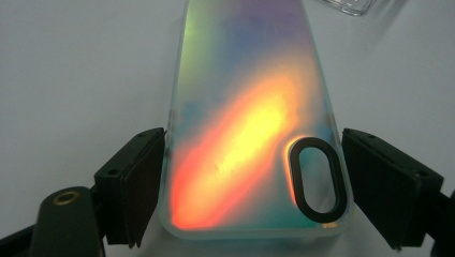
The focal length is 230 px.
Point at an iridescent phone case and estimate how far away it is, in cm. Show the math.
Location: (251, 122)
Opposite edges: (170, 119), (333, 119)
Span in the image = 333 - 170 = 163 px
Physical span ≈ 6.3 cm
Distance from the camera = focal length · physical span / span in the image = 230 · 6.3 / 163 = 8.9 cm
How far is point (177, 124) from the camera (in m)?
0.090
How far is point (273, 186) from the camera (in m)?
0.077
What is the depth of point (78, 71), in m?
0.144
